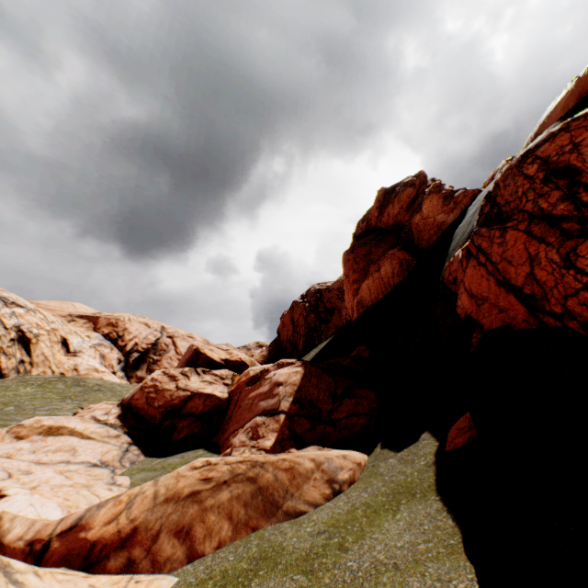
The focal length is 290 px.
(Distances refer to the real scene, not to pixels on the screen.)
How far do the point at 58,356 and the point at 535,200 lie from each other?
53.4m

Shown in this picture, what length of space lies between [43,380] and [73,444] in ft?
81.4

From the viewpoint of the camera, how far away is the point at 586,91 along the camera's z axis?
349 inches

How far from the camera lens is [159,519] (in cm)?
627

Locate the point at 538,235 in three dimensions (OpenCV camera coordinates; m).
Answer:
(5.48, -1.31, 6.59)

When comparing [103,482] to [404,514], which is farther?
[103,482]

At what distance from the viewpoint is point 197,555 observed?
5891mm

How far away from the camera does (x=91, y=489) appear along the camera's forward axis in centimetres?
966

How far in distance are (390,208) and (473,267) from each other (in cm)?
1580

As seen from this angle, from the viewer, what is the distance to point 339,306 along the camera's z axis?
41000 mm

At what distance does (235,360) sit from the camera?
22.2m

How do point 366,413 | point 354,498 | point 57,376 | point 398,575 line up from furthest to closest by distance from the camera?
point 57,376 > point 366,413 > point 354,498 > point 398,575

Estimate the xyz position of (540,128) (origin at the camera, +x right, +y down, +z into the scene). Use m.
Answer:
(8.92, -6.00, 10.63)

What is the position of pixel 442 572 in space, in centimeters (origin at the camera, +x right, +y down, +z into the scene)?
(210, 394, 415)

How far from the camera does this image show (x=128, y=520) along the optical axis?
6.27m

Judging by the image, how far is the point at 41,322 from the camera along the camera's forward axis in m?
40.1

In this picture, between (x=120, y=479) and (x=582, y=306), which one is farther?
(x=120, y=479)

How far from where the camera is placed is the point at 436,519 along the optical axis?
17.2 ft

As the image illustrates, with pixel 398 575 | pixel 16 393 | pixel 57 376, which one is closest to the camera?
pixel 398 575

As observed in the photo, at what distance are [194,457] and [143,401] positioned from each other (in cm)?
547

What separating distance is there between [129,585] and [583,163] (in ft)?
38.6

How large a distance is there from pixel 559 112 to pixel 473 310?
289 inches

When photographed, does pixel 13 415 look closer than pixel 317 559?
No
